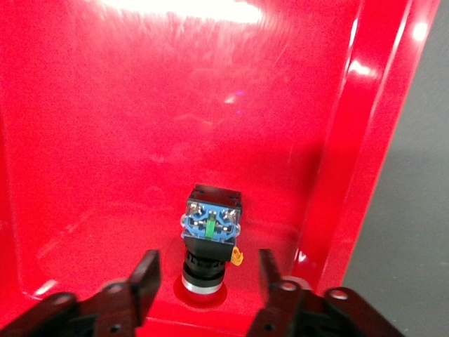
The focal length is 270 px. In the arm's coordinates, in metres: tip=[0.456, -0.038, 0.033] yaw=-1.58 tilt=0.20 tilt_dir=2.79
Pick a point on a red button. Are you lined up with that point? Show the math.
Red button: at (210, 234)
Where the gripper would land: (210, 272)
Offset right in the image ≈ 0.002 m
Offset up in the image ≈ 0.026 m
Image right, in the arm's axes = (cos(yaw), sin(yaw)) = (cos(-1.58), sin(-1.58)) = (-0.009, -1.000)
Image up, in the arm's axes = (-sin(yaw), cos(yaw)) = (1.000, -0.009)
Move = offset right × image right + offset up × image up = 0.002 × (-0.009, -1.000) + 0.026 × (1.000, -0.009) = (0.026, -0.002) m
New position = tip + move = (0.456, -0.038) + (0.026, -0.002) = (0.482, -0.040) m
Distance to move = √(0.026² + (-0.002)²) = 0.026 m
Lined up (within 0.02 m)? 0.026 ≥ 0.02, so no
